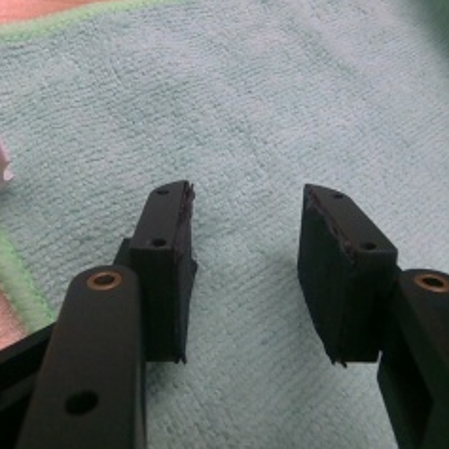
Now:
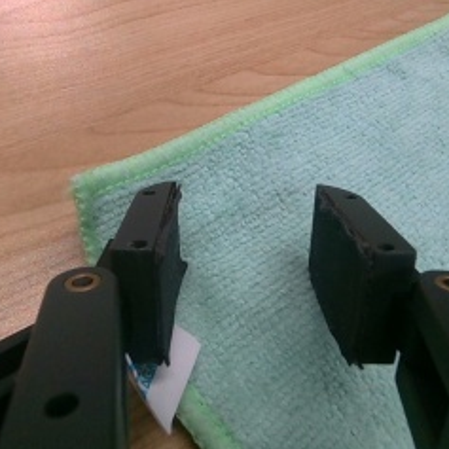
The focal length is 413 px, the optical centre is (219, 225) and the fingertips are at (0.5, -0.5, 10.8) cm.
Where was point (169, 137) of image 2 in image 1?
[3, 20]
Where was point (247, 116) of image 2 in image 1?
[96, 8]
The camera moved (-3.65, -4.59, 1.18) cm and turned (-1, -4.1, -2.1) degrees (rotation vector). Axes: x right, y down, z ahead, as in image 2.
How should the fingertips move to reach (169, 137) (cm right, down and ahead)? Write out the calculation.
Same point in image 1: (3, 20)
Lens distortion: small
Without the rotation = (3, 20) rotated by (1, 4.1, 2.1) degrees = (45, 11)
Shift in y = 11 - 137 = -126 px
Pixels from centre = 11 - 225 = -214 px
Depth = (focal length × move down - pixels from centre × move ahead) / shift = (413 × (-4.59) - (-214) × 1.18) / (-126) = (-1895.67 - (-252.52)) / (-126) = -1643.15 / (-126) = 13.0 cm
Right of the camera = (x - centre x) × depth / focal length = (169 - 219) × 13.0 / 413 = -1.6 cm
Down from the camera = (y - centre y) × depth / focal length = (137 - 225) × 13.0 / 413 = -2.8 cm
From the fingertips = (right, down, depth) - fingertips = (-1.6, -2.8, 13.0) - (0.5, -0.5, 10.8) = (-2.1, -2.3, 2.2) cm
Between the fingers? no
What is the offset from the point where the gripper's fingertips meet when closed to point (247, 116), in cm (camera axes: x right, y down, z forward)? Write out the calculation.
Same point in image 1: (96, 8)
Lens distortion: small
Without the rotation = (96, 8) rotated by (1, 4.1, 2.1) degrees = (135, -1)
Shift in y = -1 - 116 = -117 px
Pixels from centre = -1 - 225 = -226 px
Depth = (focal length × move down - pixels from centre × move ahead) / shift = (413 × (-4.59) - (-226) × 1.18) / (-117) = (-1895.67 - (-266.68)) / (-117) = -1628.99 / (-117) = 13.9 cm
Right of the camera = (x - centre x) × depth / focal length = (247 - 219) × 13.9 / 413 = 0.9 cm
Down from the camera = (y - centre y) × depth / focal length = (116 - 225) × 13.9 / 413 = -3.7 cm
From the fingertips = (right, down, depth) - fingertips = (0.9, -3.7, 13.9) - (0.5, -0.5, 10.8) = (0.4, -3.2, 3.1) cm
Between the fingers? no
